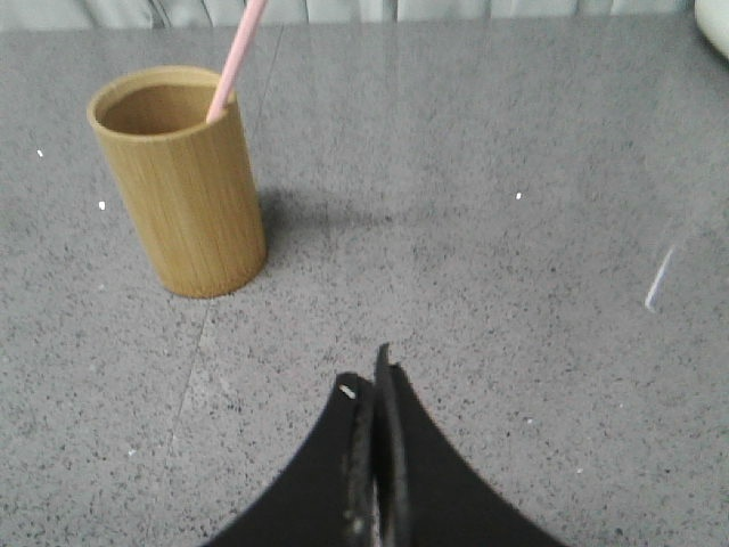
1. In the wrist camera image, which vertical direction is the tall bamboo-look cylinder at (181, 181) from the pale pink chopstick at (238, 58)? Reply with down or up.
down
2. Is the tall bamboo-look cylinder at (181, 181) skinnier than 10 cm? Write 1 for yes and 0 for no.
1
